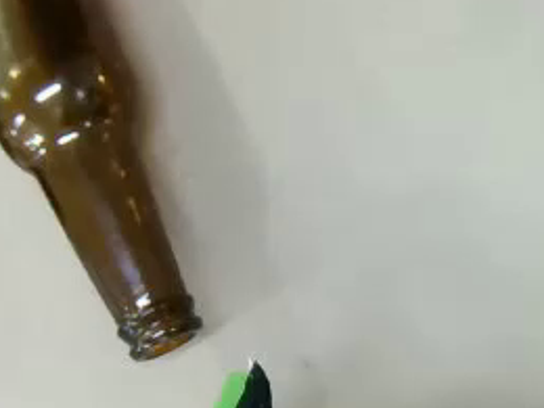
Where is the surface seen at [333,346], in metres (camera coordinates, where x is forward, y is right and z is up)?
(0.247, 0.020, -0.047)

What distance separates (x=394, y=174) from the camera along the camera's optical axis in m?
0.246

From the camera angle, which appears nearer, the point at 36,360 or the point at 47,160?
the point at 47,160

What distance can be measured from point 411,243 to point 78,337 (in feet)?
0.433

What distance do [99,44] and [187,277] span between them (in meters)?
0.086

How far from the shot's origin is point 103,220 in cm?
23.9

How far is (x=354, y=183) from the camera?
0.251m

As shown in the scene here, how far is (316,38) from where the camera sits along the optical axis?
261 mm

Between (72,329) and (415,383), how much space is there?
0.132m

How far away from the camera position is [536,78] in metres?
0.233

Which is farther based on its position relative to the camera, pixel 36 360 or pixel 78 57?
pixel 36 360

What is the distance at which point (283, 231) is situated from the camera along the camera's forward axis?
25.8cm

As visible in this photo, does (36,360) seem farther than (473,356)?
Yes

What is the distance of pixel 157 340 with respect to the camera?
23.8 cm

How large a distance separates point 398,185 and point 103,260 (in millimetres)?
98

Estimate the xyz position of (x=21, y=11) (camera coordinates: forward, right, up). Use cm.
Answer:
(24.2, -8.6, 6.3)

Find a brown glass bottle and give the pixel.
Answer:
[65, 97]

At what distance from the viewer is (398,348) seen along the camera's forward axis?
24.0 centimetres
